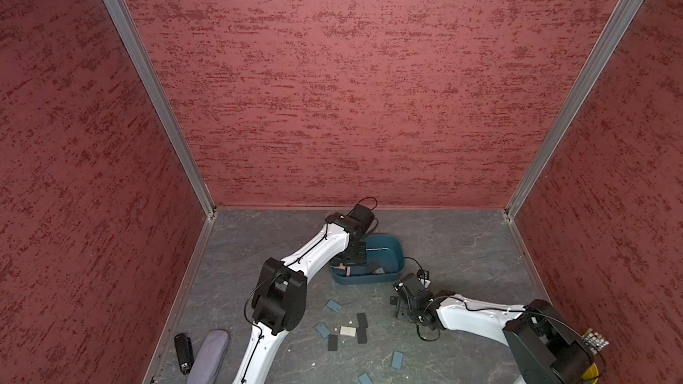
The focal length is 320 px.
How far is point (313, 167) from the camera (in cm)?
110.9
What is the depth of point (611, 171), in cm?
80.7
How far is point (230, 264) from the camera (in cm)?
107.7
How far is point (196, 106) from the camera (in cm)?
94.4
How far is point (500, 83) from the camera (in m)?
0.889
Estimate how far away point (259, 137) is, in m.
1.022
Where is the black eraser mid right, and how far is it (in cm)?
(376, 267), 101.8 cm
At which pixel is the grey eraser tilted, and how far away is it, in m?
(411, 344), 0.896 m
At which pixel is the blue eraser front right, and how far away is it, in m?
(397, 359), 0.867 m
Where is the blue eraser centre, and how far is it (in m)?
(322, 328), 0.917 m
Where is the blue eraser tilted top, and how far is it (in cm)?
(335, 306), 96.2 cm
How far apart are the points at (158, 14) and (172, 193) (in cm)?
48.0
